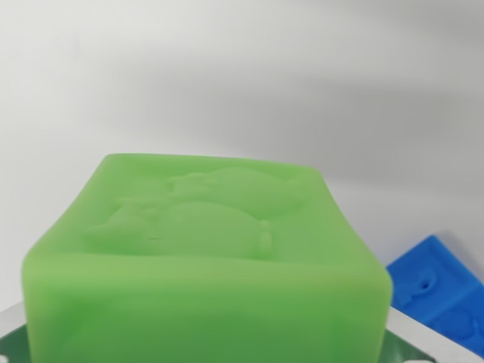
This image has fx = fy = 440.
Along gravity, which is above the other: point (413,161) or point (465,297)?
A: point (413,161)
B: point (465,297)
B

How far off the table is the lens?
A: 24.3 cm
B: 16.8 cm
A

